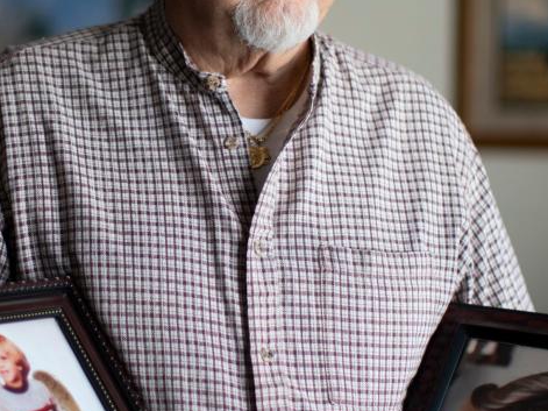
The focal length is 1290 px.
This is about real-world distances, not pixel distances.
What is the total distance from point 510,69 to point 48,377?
234cm

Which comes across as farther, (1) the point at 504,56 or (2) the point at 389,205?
(1) the point at 504,56

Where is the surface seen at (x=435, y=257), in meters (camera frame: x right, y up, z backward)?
(0.17, -0.05, -1.37)

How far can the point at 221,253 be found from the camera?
1.26 meters

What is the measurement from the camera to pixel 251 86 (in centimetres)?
139

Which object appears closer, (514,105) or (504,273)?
(504,273)

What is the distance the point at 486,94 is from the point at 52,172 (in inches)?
85.4

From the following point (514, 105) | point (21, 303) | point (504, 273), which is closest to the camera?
point (21, 303)

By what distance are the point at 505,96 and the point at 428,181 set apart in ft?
6.47

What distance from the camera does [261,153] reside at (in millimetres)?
1330

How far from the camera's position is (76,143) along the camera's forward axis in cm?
130

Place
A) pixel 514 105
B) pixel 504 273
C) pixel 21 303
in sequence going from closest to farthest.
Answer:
pixel 21 303 → pixel 504 273 → pixel 514 105

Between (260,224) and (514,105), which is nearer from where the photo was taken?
(260,224)

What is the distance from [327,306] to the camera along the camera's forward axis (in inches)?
50.6

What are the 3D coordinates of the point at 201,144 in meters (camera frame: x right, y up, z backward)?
(-0.07, 0.06, -1.31)

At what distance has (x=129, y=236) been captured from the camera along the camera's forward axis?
4.12 ft

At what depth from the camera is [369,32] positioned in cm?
335

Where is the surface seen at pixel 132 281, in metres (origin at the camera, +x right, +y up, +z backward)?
(-0.14, -0.07, -1.24)

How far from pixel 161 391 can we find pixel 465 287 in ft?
1.25

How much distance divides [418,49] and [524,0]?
0.94ft

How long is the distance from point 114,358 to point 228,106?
0.94ft

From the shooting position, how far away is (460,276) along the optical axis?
1.41 m

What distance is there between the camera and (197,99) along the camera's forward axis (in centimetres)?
132
